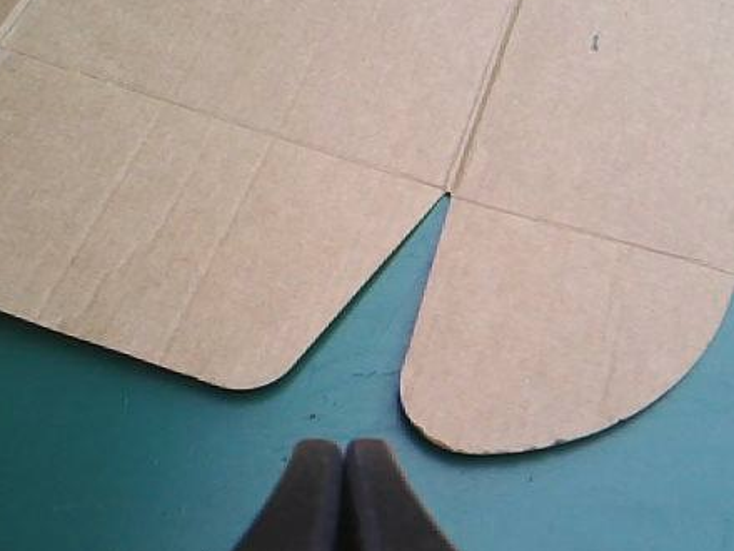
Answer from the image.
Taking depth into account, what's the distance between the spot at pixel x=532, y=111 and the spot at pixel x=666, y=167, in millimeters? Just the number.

49

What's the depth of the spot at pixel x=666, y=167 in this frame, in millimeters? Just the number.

286

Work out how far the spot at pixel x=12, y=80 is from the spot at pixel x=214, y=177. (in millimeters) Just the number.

83

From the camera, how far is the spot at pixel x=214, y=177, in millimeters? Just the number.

273

